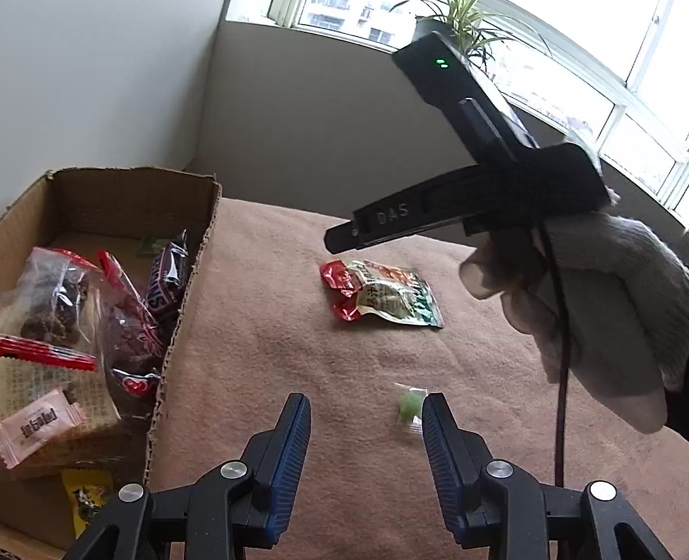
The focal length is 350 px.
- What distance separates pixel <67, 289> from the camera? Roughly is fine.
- ~137 mm
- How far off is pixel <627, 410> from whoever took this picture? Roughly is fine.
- ~134 mm
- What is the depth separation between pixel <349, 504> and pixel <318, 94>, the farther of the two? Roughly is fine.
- ~486 mm
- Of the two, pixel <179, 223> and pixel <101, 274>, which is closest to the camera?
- pixel <101, 274>
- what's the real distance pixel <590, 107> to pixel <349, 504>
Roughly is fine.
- ~1917 mm
